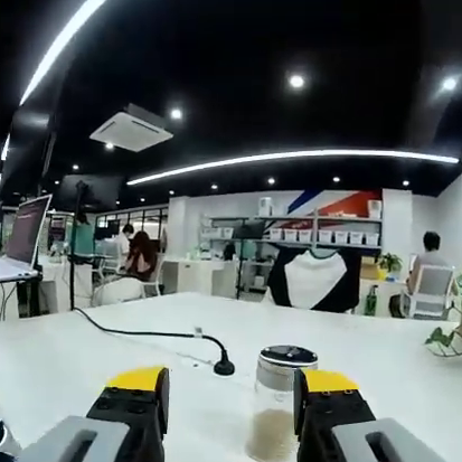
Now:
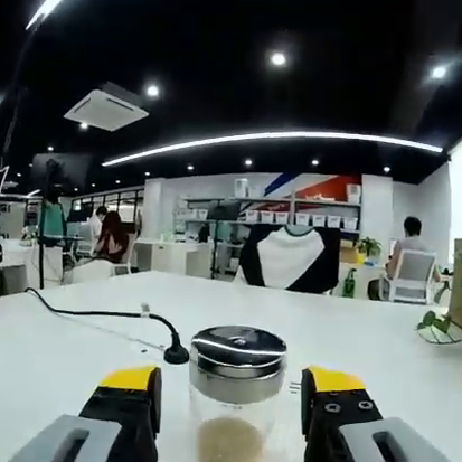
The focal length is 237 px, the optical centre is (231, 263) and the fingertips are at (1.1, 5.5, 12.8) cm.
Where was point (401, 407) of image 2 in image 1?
[405, 413]
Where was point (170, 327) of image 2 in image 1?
[220, 345]
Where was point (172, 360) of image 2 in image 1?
[221, 372]
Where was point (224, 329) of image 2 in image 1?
[278, 347]
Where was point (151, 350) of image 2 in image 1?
[202, 365]
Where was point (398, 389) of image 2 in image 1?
[406, 398]
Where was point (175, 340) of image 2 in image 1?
[223, 356]
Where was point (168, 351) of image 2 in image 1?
[218, 365]
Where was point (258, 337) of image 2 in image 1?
[300, 352]
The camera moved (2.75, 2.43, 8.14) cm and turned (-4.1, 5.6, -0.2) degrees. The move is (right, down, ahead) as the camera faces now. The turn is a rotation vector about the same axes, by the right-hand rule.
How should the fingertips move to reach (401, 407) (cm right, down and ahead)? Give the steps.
Same point in image 1: (405, 413)
Lens distortion: too large to triangulate
Depth ≈ 19.0 cm
Right of the camera ≈ 20.5 cm
Down from the camera ≈ 17.5 cm
From the fingertips = (right, down, depth) − fingertips = (20.5, 17.5, 19.0) − (1.1, 5.5, 12.8) = (19.4, 12.0, 6.2) cm
Between the fingers? no
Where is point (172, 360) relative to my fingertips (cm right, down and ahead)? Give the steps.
Same point in image 1: (221, 372)
Lens distortion: too large to triangulate
Depth ≈ 30.1 cm
Right of the camera ≈ -8.1 cm
Down from the camera ≈ 13.4 cm
From the fingertips = (right, down, depth) − fingertips = (-8.1, 13.4, 30.1) − (1.1, 5.5, 12.8) = (-9.2, 7.9, 17.3) cm
Between the fingers? no
